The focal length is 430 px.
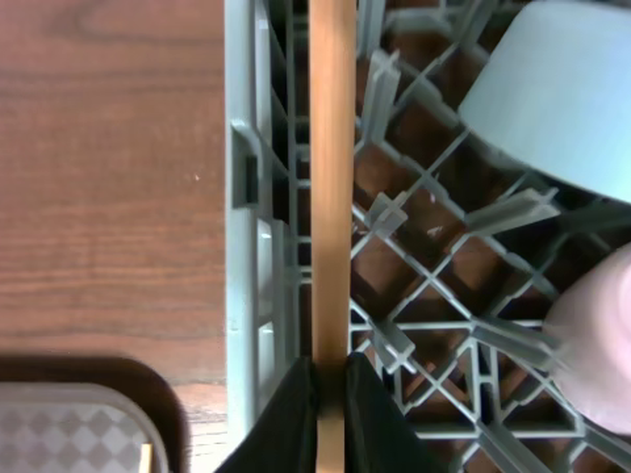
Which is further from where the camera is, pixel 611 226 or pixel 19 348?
pixel 19 348

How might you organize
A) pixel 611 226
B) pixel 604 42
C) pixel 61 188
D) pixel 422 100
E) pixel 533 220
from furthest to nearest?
pixel 61 188 → pixel 422 100 → pixel 611 226 → pixel 533 220 → pixel 604 42

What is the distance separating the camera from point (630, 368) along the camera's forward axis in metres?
0.132

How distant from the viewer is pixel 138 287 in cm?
25.1

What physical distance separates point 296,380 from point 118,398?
207 millimetres

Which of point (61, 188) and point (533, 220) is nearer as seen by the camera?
point (533, 220)

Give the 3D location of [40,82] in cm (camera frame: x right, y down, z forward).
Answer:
(-17.3, -9.7, 26.7)

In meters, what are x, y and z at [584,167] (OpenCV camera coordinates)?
(0.084, -0.022, 0.132)

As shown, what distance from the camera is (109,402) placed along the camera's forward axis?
0.244 m

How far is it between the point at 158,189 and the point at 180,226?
0.027 meters

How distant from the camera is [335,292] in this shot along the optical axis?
87mm

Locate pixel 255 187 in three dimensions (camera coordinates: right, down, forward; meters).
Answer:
(-0.023, -0.019, 0.164)

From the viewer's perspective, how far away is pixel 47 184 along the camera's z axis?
260 millimetres

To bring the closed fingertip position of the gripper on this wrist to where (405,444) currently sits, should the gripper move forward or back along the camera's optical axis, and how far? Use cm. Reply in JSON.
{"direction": "back", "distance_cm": 3.7}

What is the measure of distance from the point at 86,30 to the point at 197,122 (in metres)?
0.096

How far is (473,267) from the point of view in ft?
0.770

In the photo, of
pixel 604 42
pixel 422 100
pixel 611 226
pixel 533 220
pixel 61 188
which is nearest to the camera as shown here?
pixel 604 42

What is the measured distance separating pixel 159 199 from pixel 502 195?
0.646 ft

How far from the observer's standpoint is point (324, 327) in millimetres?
88

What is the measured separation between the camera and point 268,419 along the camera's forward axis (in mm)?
65

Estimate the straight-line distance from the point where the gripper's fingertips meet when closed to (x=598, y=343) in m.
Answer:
0.104

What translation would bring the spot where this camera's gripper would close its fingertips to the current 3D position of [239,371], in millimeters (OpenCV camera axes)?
(-26, 11, 49)

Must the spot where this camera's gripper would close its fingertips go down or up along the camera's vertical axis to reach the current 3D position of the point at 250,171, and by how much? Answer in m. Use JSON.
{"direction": "up", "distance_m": 0.059}

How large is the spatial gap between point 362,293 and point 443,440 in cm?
8.7

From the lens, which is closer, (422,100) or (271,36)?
(271,36)

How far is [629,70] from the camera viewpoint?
0.126 m

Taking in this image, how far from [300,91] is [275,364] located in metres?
0.150
